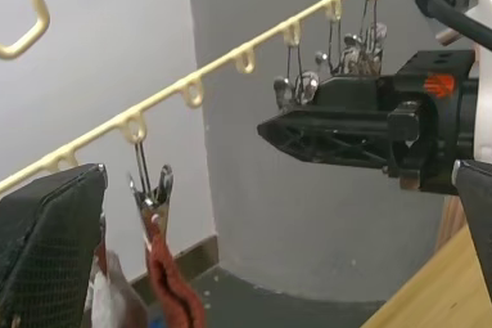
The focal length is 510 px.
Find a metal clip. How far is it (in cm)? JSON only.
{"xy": [158, 209], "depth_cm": 20.3}
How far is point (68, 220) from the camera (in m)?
0.08
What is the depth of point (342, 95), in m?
0.23
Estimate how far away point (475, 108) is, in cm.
20.3
